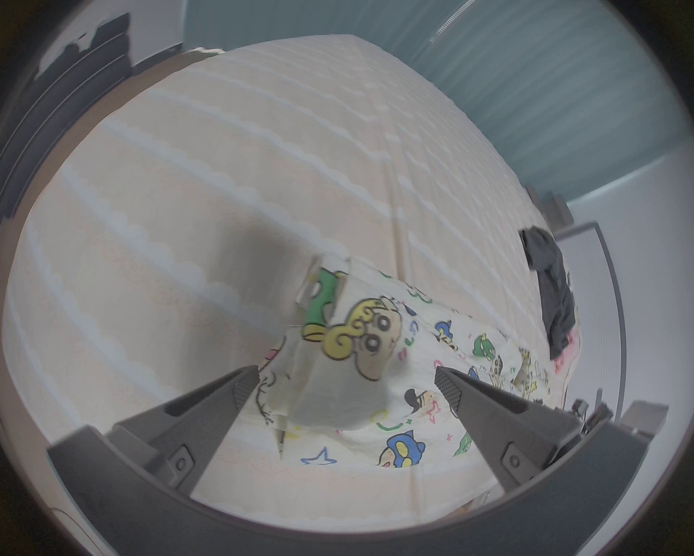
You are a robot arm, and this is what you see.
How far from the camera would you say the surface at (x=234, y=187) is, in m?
I'd say 0.133 metres.

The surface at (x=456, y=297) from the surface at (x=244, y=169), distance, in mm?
I get 274 millimetres.

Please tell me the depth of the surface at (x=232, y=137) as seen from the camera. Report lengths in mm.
Around 141 millimetres.

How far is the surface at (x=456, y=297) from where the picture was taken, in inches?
8.6 inches, roughly.

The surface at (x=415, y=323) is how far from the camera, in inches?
Somewhere near 4.7 inches.

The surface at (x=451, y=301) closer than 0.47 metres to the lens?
yep

